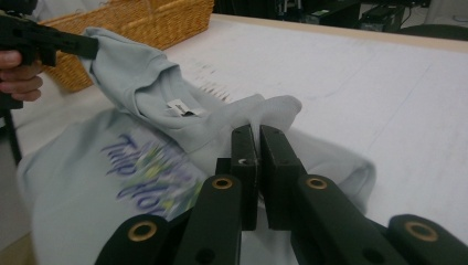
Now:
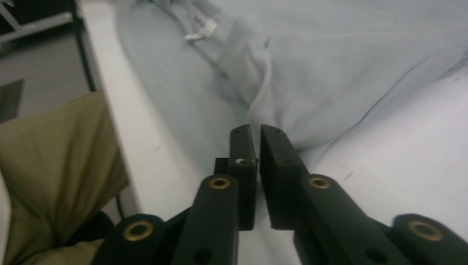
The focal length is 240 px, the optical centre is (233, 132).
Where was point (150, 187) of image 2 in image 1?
out of view
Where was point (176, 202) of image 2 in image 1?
out of view
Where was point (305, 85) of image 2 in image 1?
hidden
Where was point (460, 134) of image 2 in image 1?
hidden
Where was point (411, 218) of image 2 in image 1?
on the gripper
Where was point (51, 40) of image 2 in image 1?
out of view
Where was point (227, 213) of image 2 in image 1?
on the gripper
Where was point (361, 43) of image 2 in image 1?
hidden
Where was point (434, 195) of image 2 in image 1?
out of view
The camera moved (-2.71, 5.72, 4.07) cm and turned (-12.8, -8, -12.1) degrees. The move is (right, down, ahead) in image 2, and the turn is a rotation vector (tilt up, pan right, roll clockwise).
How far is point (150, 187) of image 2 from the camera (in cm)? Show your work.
In image 1: out of view, so can't triangulate
Depth by eye: about 13.6 cm
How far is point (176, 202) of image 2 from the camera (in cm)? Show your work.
In image 1: out of view, so can't triangulate
Depth by eye: about 12.8 cm
